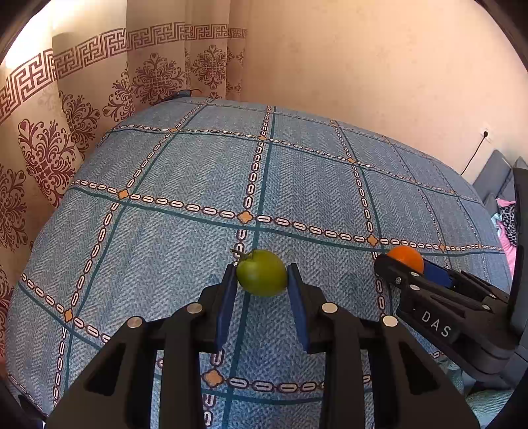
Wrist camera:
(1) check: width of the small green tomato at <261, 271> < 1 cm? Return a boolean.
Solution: False
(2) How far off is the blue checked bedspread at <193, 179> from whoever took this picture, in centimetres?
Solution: 19.3 cm
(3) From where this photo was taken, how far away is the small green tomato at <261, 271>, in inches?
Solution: 4.3 in
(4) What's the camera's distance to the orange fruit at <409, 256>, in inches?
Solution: 5.4 in
